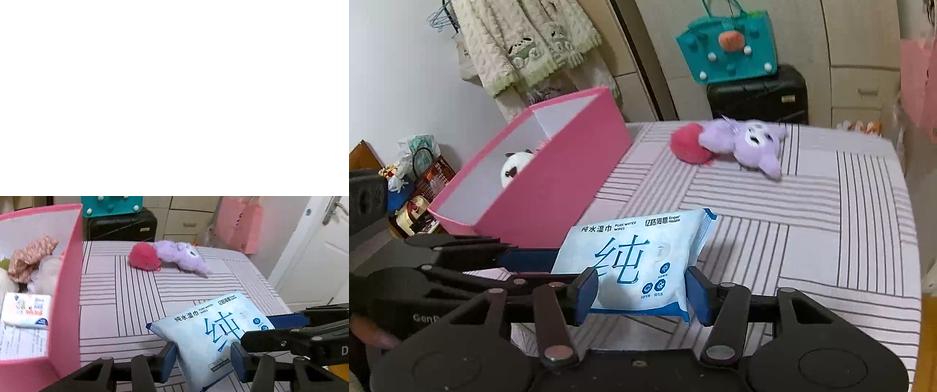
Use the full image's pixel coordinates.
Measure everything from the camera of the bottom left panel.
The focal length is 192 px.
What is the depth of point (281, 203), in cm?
77.7
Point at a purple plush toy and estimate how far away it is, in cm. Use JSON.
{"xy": [182, 256], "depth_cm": 34.6}
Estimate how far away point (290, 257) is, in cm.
86.6
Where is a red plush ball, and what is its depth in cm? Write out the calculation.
Pixel: (144, 256)
Edges: (142, 269), (149, 243)
Apparent size = √((149 − 142)² + (269 − 243)²) = 27 px
Physical size ≈ 4.9 cm
Depth = focal length × physical size / apparent size = 192 × 4.9 / 27 = 34.8 cm
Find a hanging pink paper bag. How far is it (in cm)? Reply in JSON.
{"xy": [240, 224], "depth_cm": 95.3}
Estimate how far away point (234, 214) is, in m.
0.989
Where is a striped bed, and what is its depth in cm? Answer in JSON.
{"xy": [123, 302], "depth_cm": 27.1}
